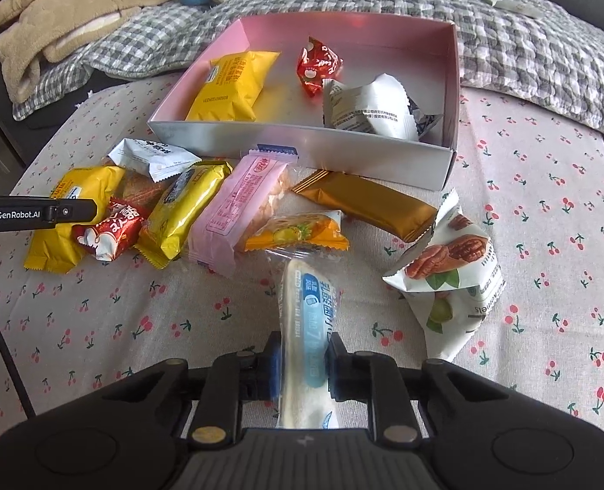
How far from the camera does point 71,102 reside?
20.41 inches

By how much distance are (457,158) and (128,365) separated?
293 millimetres

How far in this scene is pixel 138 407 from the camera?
0.058 meters

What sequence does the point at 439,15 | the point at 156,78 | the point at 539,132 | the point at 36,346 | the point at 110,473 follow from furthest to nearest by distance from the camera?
the point at 156,78 > the point at 439,15 > the point at 539,132 > the point at 36,346 > the point at 110,473

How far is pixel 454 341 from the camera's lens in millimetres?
142

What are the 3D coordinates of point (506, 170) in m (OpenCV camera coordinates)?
(0.173, -0.066, 0.232)

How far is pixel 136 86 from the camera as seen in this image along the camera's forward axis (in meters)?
0.418

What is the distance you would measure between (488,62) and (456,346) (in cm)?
31.7

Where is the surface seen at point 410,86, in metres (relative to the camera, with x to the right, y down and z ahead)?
(0.103, -0.154, 0.274)

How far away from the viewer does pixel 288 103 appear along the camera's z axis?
29.0cm

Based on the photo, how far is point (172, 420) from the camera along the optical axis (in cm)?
6.3

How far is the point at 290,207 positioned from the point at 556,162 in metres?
0.255

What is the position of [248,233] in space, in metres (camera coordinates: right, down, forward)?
(-0.032, -0.007, 0.196)

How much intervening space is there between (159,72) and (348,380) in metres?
0.515

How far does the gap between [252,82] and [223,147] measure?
0.248 ft

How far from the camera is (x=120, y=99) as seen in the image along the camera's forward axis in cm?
41.0

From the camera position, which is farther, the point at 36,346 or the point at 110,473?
the point at 36,346

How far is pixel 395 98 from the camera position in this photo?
206mm

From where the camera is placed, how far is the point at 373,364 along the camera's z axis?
0.089 m

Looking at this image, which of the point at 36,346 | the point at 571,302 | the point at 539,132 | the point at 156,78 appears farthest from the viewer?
the point at 156,78

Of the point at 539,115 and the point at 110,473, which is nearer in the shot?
the point at 110,473

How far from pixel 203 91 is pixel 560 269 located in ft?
1.064

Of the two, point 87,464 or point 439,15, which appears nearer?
point 87,464
